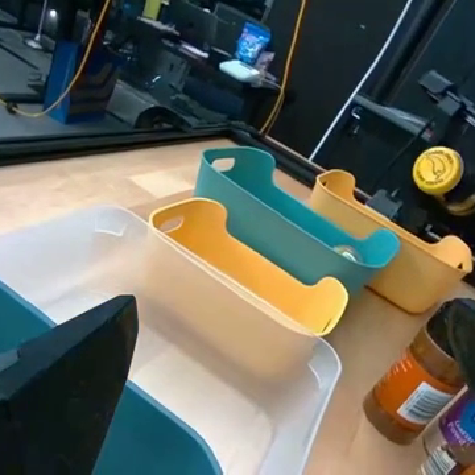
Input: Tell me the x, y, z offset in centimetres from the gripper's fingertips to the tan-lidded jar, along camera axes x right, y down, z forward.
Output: (11.4, 7.8, 18.4)
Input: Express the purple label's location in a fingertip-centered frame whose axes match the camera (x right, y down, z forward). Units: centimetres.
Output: (14.4, 10.8, 18.7)
